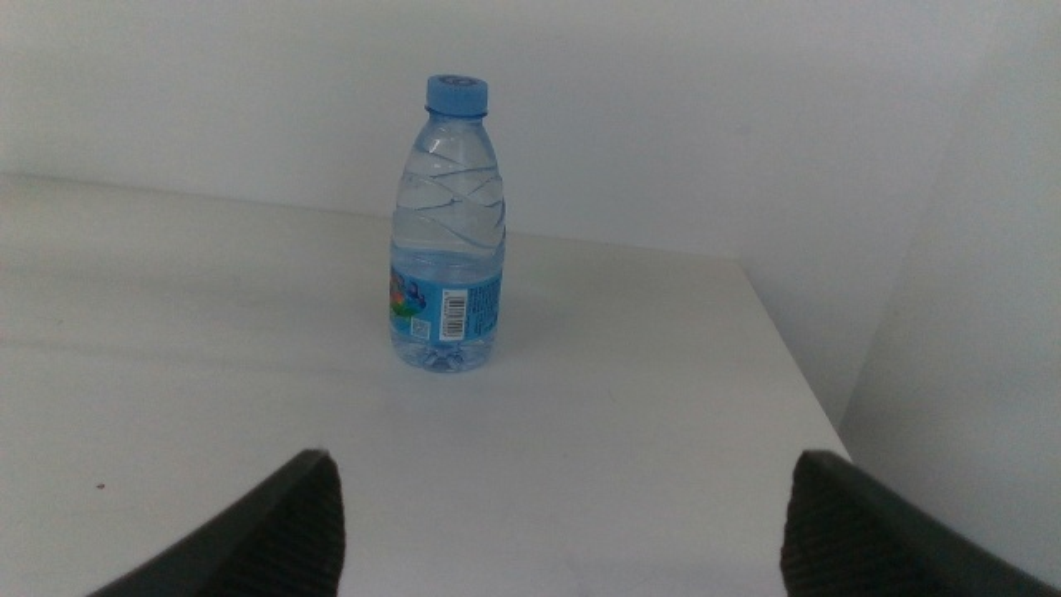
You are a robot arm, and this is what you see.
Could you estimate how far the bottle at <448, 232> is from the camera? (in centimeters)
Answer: approx. 41.7 cm
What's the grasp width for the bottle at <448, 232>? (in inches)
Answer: approx. 2.5 in
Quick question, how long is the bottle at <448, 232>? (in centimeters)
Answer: approx. 17.0 cm
